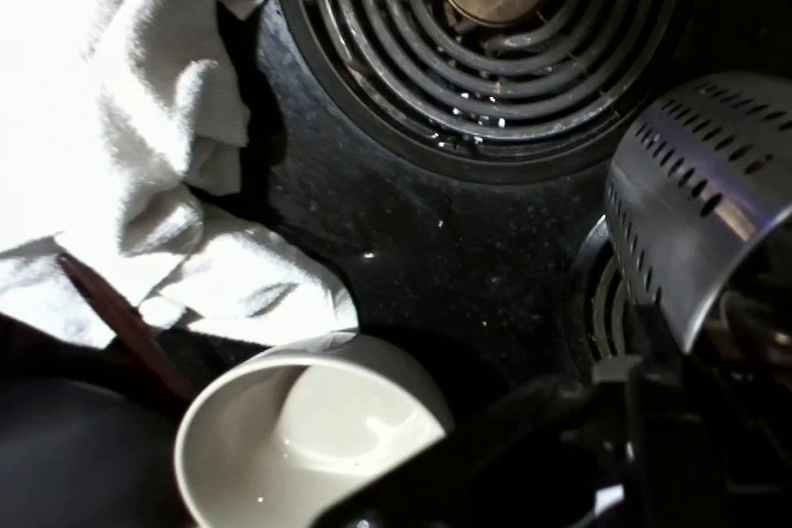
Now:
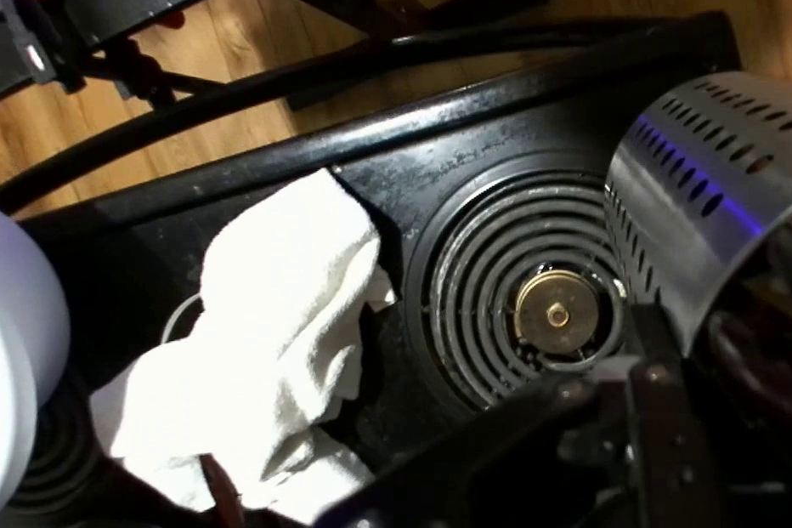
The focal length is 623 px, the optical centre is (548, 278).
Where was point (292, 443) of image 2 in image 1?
[162, 204]
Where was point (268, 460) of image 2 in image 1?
[124, 223]
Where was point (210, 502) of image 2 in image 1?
[108, 333]
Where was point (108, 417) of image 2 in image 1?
out of view
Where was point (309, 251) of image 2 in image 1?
out of view
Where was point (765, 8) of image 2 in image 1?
out of view
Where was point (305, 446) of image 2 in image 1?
[185, 210]
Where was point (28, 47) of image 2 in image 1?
out of view
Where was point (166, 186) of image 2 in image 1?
out of view
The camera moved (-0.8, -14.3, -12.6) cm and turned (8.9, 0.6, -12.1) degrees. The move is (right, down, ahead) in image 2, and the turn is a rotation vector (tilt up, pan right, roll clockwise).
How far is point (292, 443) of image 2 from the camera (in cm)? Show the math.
Match in image 1: (162, 204)
Lens distortion: small
Without the rotation = (162, 204) rotated by (-8.9, -0.6, 12.1) degrees = (173, 221)
Parallax in y = 221 - 443 = -222 px
Pixels from centre = 221 - 278 = -57 px
Depth = (focal length * move down - pixels from centre * move ahead) / parallax = (623 * (-14.3) - (-57) * (-12.6)) / (-222) = (-8908.9 - 718.2) / (-222) = -9627.1 / (-222) = 43.4 cm
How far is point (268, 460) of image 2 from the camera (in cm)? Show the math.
Match in image 1: (124, 223)
Lens distortion: small
Without the rotation = (124, 223) rotated by (-8.9, -0.6, 12.1) degrees = (131, 231)
Parallax in y = 231 - 460 = -229 px
Pixels from centre = 231 - 278 = -47 px
Depth = (focal length * move down - pixels from centre * move ahead) / parallax = (623 * (-14.3) - (-47) * (-12.6)) / (-229) = (-8908.9 - 592.2) / (-229) = -9501.1 / (-229) = 41.5 cm
